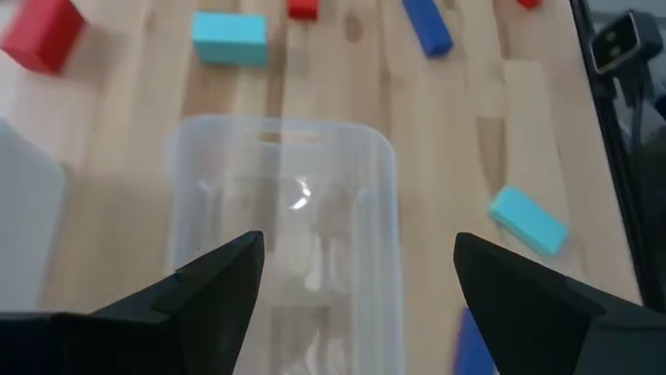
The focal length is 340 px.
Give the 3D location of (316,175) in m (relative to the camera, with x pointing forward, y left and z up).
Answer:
(0.292, 0.016, 0.013)

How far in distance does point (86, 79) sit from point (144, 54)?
0.171ft

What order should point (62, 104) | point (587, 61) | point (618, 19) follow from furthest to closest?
1. point (587, 61)
2. point (618, 19)
3. point (62, 104)

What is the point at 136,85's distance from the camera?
0.965ft

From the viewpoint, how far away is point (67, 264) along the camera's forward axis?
0.25 m

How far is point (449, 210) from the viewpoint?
0.30 meters

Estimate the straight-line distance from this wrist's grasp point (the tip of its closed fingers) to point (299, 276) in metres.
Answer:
0.17

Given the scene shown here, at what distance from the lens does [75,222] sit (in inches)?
10.13

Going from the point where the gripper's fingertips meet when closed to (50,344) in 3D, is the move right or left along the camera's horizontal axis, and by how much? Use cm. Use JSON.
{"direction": "left", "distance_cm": 4.0}

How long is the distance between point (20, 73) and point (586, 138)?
526 mm

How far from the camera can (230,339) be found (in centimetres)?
8.0

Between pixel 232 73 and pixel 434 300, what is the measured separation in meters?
0.27

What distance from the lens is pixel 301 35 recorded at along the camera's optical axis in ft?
1.08

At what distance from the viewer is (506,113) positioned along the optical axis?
0.33m

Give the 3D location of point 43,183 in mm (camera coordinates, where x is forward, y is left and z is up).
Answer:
(246, 216, 5)

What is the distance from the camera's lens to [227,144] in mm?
290

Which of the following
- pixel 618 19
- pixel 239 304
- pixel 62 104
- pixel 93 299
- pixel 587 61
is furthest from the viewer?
pixel 587 61

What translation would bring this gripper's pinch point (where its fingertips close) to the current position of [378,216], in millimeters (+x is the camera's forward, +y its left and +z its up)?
(179, -27, -3)

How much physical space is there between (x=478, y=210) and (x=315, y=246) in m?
0.15

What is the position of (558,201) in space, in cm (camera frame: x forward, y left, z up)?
(31.3, -20.9, -1.0)

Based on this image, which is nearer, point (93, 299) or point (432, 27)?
point (93, 299)

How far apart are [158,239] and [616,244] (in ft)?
1.32

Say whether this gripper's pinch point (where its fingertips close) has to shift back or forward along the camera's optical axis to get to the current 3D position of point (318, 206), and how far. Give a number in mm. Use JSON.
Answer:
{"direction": "forward", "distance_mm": 175}

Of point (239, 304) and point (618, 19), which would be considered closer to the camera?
point (239, 304)

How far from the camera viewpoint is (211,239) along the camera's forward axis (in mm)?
267

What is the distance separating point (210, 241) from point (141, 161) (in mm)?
89
